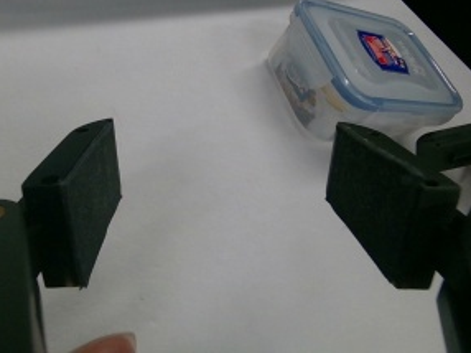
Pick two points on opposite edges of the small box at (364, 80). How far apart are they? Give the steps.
Real size ≈ 13.7 cm
Edges: (268, 54), (462, 108)
Apparent size = √((462 - 268)² + (108 - 54)²) = 201 px
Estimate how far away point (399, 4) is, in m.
0.473
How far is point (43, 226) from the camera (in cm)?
7.4
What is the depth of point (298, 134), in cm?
23.9
